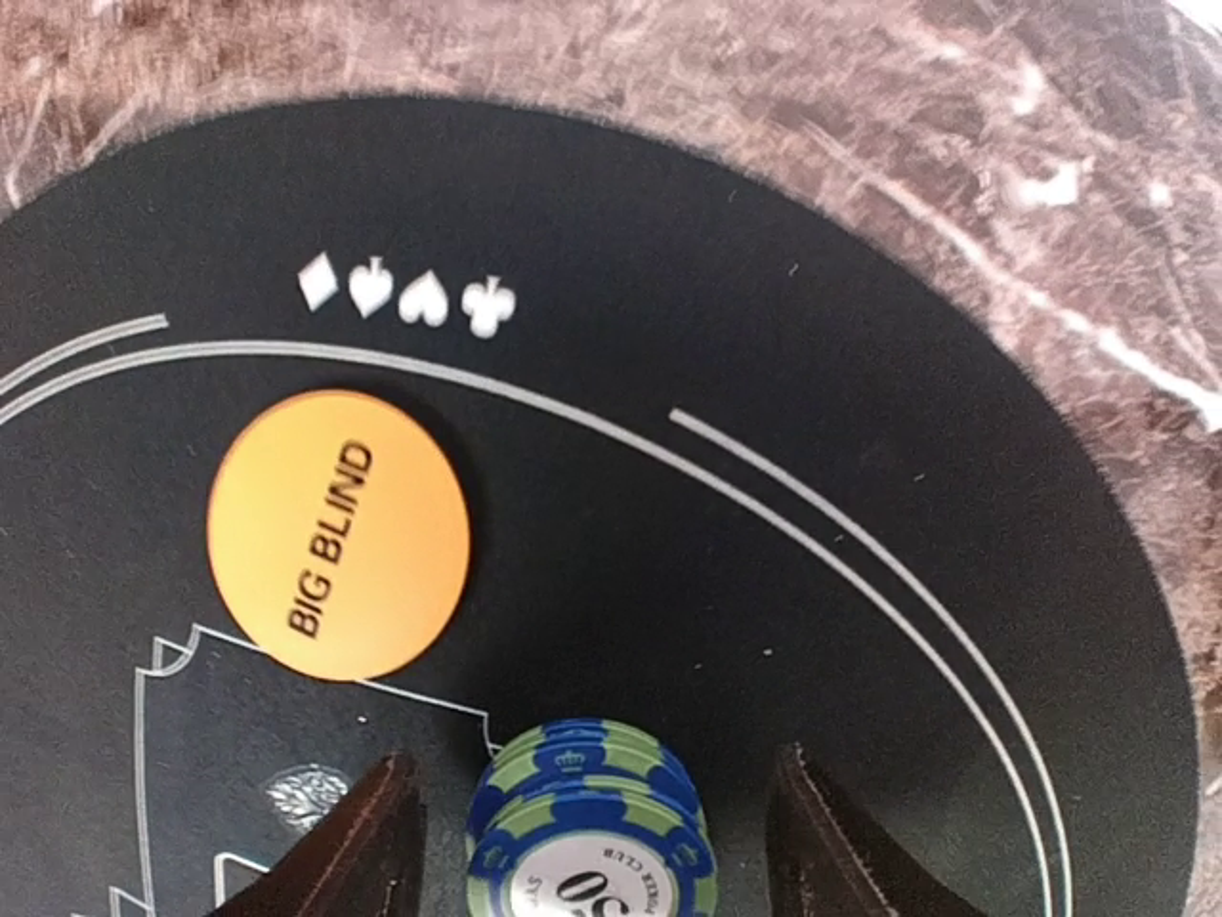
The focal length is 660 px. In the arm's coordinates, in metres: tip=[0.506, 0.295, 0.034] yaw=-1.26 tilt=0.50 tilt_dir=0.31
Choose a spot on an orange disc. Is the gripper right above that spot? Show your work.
Orange disc: at (337, 507)
Going straight down, the gripper lands at: (596, 792)
Offset right in the picture ~ -0.043 m
Offset up in the picture ~ 0.044 m
Picture right, in the arm's axes = (cos(yaw), sin(yaw)) = (cos(-1.26), sin(-1.26)) = (0.306, -0.952)
Picture up, in the arm's axes = (-sin(yaw), cos(yaw)) = (0.952, 0.306)
Move = offset right * picture right + offset up * picture up = -0.043 * (0.306, -0.952) + 0.044 * (0.952, 0.306) = (0.029, 0.054) m
New position = tip + move = (0.506, 0.295) + (0.029, 0.054) = (0.535, 0.349) m
Length of the move = sqrt(0.029**2 + 0.054**2) = 0.061 m
Lined up (within 0.02 m)? 0.061 >= 0.02, so no
